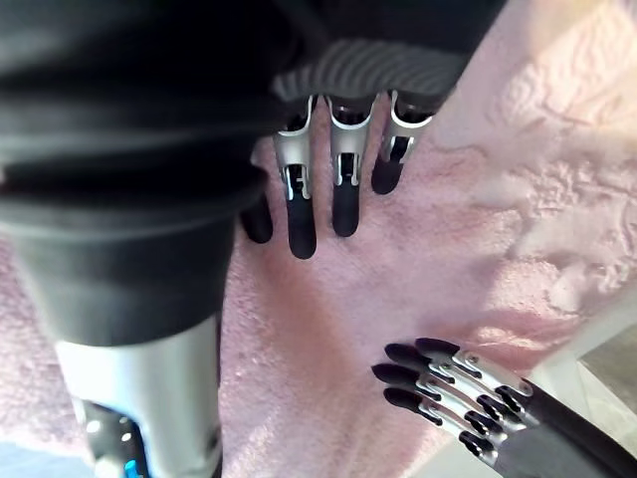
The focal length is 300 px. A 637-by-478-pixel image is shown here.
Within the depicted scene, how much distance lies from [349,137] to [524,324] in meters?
0.230

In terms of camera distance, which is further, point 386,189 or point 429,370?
point 429,370

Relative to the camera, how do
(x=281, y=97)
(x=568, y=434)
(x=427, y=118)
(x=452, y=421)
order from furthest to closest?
(x=452, y=421) → (x=568, y=434) → (x=427, y=118) → (x=281, y=97)

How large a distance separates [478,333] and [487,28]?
0.244m

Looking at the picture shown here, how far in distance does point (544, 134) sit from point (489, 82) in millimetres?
63

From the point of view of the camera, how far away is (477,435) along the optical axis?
0.199 m

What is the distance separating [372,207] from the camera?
0.637 ft

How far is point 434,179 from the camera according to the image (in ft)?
0.653

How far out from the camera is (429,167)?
196 millimetres

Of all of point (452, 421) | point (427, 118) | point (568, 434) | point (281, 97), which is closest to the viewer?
point (281, 97)

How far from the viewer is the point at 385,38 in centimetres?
6.2

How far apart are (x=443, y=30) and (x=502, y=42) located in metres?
0.175

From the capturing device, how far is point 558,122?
21.3cm

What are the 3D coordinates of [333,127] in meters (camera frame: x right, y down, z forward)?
(0.011, -0.058, 0.144)

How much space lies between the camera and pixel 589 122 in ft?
0.710

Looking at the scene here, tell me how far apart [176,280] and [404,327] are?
0.209 m

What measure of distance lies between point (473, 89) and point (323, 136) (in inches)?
4.29

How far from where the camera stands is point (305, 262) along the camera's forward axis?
193 millimetres

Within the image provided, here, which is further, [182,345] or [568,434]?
[568,434]

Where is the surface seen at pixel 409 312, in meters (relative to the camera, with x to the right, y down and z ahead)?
(0.077, 0.048, 0.233)

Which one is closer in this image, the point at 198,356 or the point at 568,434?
the point at 198,356

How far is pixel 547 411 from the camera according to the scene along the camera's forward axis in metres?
0.180

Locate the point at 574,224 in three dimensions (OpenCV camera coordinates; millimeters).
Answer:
(213, -21, 241)
